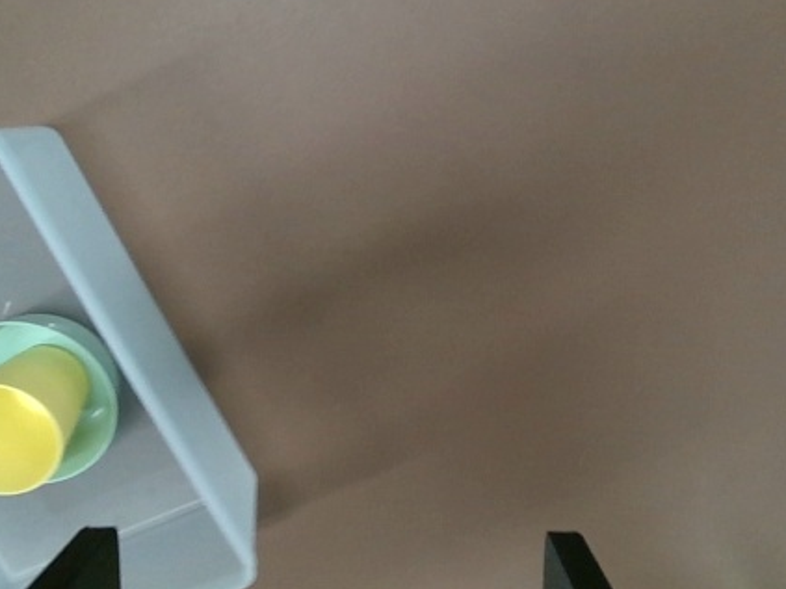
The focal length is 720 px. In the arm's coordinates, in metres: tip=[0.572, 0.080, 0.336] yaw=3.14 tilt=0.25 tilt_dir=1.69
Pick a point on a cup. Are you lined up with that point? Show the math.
Cup: at (10, 422)
Where the gripper would land: (348, 191)
Error right in the picture ≈ -0.210 m
Error up in the picture ≈ -0.115 m
Picture right, in the arm's axes = (cos(yaw), sin(yaw)) = (cos(3.14), sin(3.14)) = (-1.000, 0.002)
Picture up, in the arm's axes = (-sin(yaw), cos(yaw)) = (-0.002, -1.000)
Move = error right × picture right + error up × picture up = -0.210 × (-1.000, 0.002) + (-0.115) × (-0.002, -1.000) = (0.210, 0.115) m
Goal = tip + move = (0.572, 0.080) + (0.210, 0.115) = (0.782, 0.195) m
Distance to move = √(0.210² + 0.115²) = 0.239 m
Lined up (within 0.02 m)? 0.239 ≥ 0.02, so no
